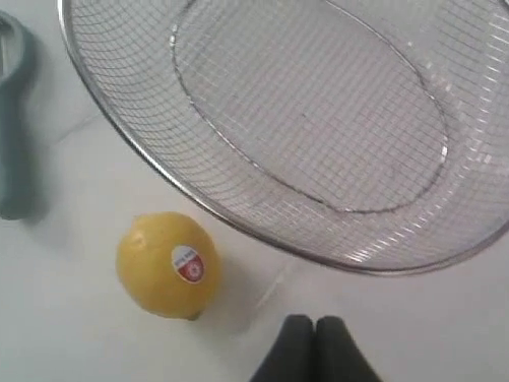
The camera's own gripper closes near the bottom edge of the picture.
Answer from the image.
The gap from the gripper tips to the pale teal peeler is around 31.2 centimeters.
Relative to my fingers, the lemon is on my left.
The camera sees the lemon at a depth of 27.1 centimeters.
